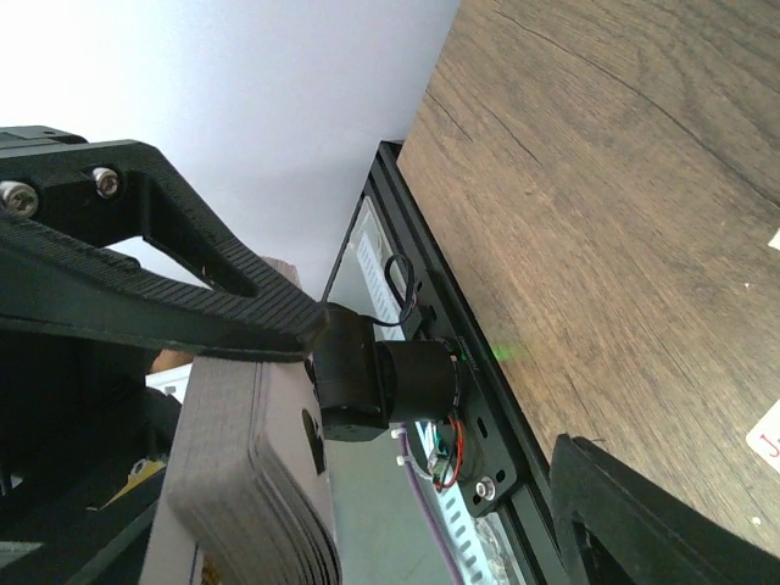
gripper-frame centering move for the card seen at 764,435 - right 14.6 centimeters; down 5.8 centimeters
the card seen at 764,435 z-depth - 18.6 centimeters
